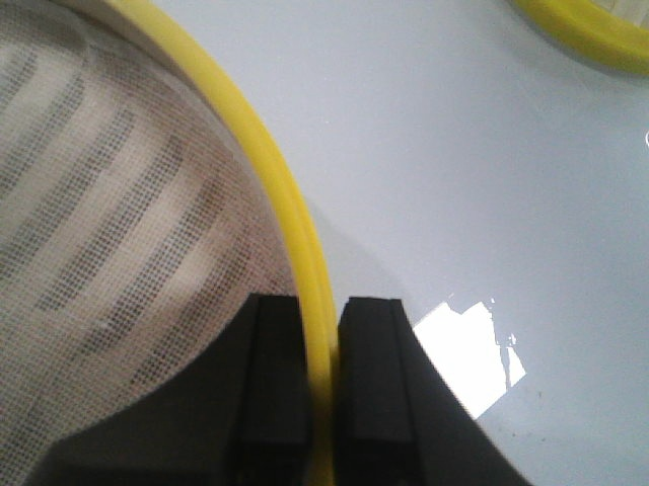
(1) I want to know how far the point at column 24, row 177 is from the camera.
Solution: Maybe 15.1 centimetres.
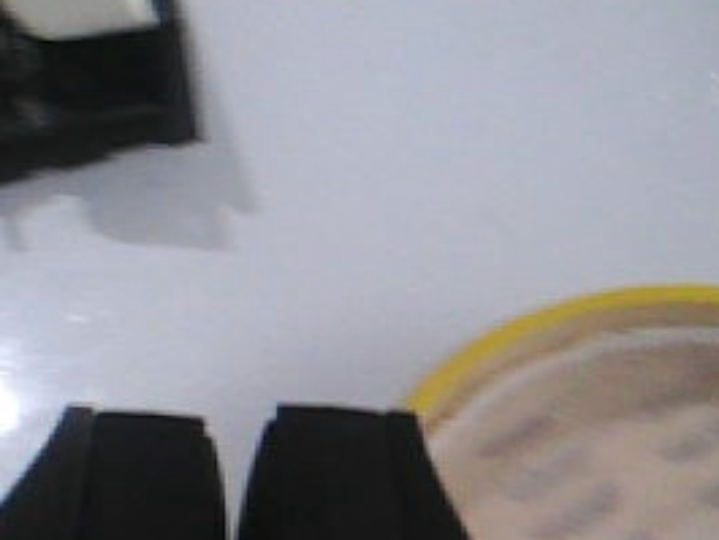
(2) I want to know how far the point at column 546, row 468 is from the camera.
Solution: Maybe 41.5 centimetres.
